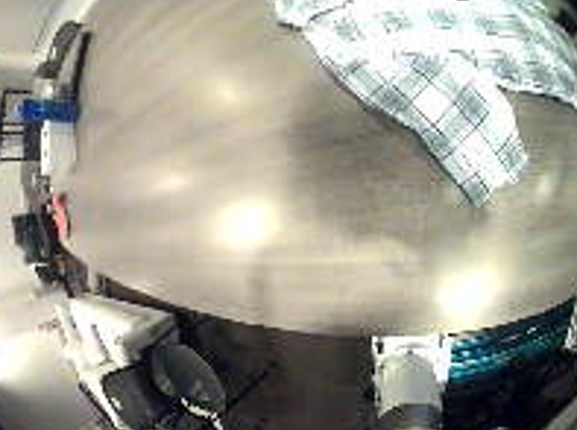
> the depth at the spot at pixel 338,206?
10.1in
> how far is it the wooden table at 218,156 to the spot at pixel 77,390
171.4in
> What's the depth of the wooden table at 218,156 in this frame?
12.1in
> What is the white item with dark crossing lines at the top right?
A checked cloth or garment
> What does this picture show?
A wide-angle view of a brownish-grey tabletop with a checked cloth item lying on it and assorted things around the table's edges.
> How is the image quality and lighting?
The image is blurry and low-resolution, with bright glare spots from lights reflecting off the surface.
